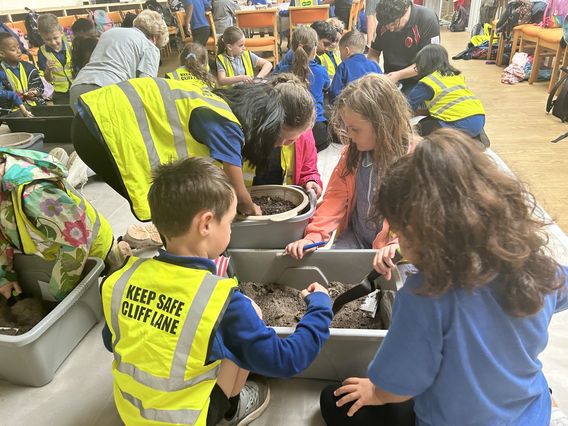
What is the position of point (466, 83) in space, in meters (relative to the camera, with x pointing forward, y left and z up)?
(4.52, -2.02, 1.43)

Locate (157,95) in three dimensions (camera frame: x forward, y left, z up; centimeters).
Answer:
(138, 43, 40)

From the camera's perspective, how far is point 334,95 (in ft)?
10.8

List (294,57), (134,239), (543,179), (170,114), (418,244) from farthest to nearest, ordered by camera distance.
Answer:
1. (294,57)
2. (543,179)
3. (134,239)
4. (170,114)
5. (418,244)

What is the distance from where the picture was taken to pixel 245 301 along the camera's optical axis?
2.83ft

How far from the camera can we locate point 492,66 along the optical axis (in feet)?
17.2

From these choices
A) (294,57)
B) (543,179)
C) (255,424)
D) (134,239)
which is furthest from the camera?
(294,57)

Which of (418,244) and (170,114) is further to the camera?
(170,114)

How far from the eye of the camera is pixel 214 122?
4.29 feet

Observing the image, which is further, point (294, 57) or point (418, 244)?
point (294, 57)

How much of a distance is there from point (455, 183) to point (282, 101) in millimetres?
920

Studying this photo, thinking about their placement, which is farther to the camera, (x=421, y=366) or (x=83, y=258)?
(x=83, y=258)

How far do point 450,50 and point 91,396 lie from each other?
21.7 feet

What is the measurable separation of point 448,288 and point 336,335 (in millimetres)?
495

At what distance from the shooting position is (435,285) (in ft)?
2.10

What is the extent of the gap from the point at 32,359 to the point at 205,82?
1.88 metres

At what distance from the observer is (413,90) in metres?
2.67

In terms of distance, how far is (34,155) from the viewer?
133cm

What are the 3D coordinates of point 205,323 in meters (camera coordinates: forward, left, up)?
(0.80, 0.15, -0.22)

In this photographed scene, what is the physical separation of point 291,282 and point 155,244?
2.09 feet

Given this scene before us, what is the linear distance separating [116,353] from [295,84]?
1066 millimetres

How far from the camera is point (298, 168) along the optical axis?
1.87 m

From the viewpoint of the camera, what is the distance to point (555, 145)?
2.88 meters
